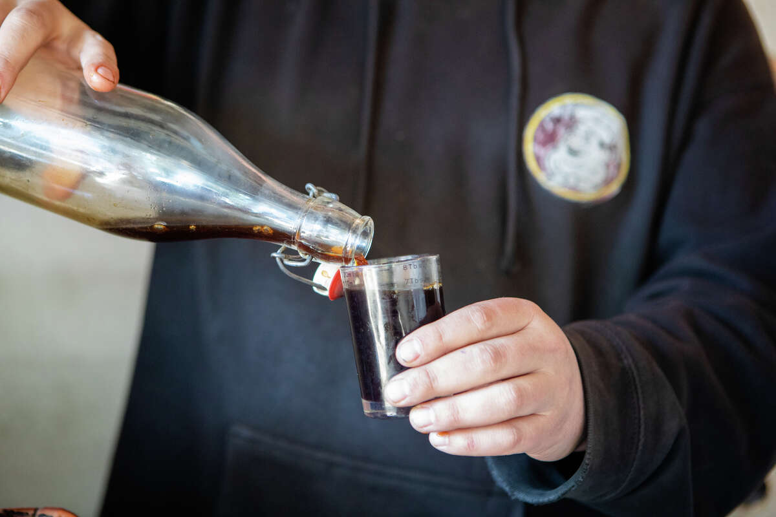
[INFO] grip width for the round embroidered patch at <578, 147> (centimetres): 8
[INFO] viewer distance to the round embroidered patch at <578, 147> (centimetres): 57
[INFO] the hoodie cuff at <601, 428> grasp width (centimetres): 9
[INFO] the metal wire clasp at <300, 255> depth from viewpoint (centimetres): 40
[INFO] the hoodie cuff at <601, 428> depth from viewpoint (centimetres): 41
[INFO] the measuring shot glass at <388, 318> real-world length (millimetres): 72
